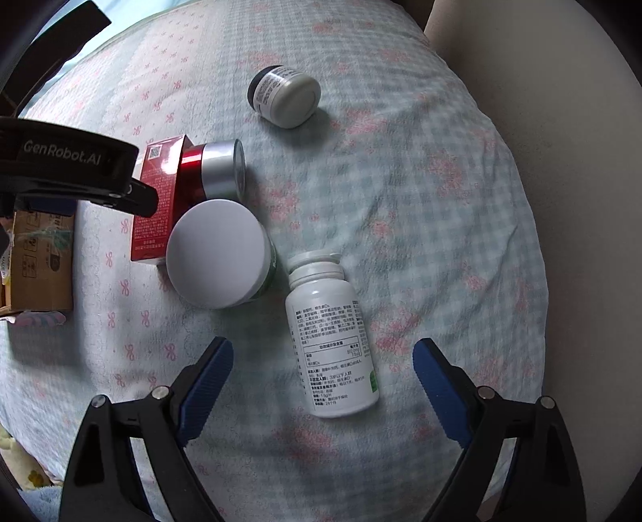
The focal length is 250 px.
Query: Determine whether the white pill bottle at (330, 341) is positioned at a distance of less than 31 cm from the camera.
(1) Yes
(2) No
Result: 1
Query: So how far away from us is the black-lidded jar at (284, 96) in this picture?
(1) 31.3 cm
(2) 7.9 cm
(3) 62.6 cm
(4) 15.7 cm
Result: 4
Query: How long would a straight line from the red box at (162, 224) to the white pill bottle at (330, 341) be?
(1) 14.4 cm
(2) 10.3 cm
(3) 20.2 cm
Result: 1
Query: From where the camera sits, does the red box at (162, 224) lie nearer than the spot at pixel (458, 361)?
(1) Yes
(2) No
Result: 1
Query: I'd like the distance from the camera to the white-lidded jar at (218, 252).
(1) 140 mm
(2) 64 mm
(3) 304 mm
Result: 1
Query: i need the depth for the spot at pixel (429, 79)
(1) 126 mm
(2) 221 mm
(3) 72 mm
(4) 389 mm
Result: 2
